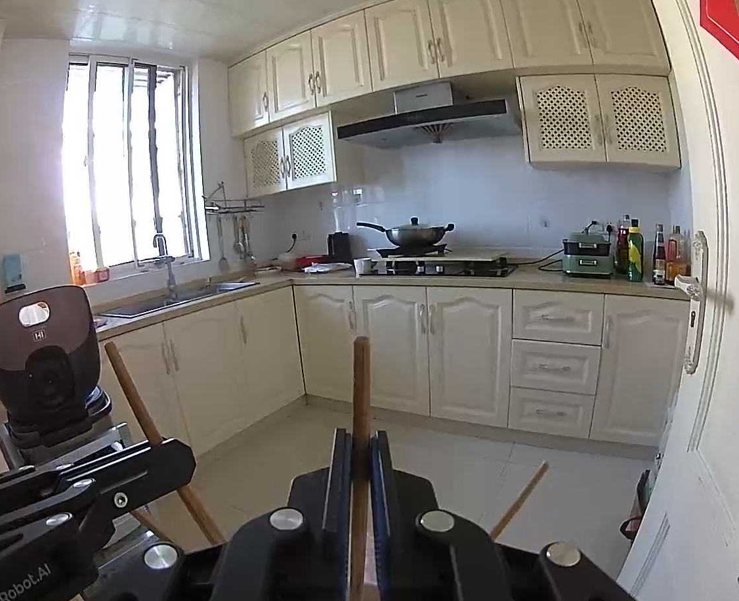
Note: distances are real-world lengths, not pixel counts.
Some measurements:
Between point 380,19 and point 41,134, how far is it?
6.0 ft.
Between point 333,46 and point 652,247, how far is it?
6.4 ft.
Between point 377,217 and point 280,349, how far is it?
3.3 ft.
